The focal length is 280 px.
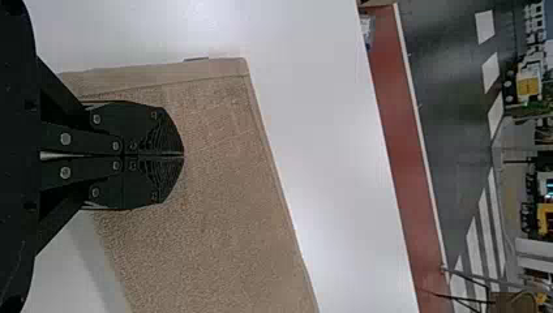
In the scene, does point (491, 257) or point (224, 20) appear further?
point (491, 257)

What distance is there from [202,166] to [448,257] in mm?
4001

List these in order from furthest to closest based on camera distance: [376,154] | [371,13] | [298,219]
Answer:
[371,13] → [376,154] → [298,219]

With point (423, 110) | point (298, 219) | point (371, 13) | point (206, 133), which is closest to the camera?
point (206, 133)

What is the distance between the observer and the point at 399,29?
104.79 inches

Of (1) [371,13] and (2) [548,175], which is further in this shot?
(2) [548,175]

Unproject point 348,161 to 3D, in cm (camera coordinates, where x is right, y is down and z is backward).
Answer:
(10.2, 0.8, -40.1)

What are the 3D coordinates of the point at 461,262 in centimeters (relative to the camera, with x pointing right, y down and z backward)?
(249.9, 145.7, -379.1)

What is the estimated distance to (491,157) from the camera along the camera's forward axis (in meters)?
5.671

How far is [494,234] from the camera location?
5351 millimetres

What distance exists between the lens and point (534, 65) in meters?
7.001

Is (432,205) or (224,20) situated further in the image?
(432,205)

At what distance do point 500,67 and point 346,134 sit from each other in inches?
354.57

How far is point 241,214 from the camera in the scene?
264 mm

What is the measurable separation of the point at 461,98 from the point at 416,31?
6.064 ft

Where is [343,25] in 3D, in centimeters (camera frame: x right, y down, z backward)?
(9.6, -18.6, -40.2)

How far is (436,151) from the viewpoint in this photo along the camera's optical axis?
3267 mm

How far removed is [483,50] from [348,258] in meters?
7.045

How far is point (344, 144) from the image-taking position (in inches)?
15.58

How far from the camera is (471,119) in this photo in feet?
15.238

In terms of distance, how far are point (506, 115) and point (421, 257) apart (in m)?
6.410

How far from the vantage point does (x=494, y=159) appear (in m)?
5.760

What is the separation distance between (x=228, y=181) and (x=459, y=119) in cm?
474.9
